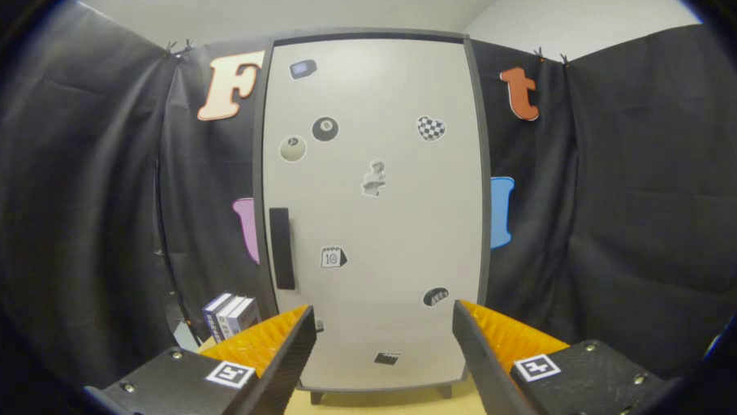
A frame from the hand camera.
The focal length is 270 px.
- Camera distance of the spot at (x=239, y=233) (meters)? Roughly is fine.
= 0.89
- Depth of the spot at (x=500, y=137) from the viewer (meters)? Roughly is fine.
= 0.89
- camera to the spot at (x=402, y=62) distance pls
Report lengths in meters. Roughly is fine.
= 0.40
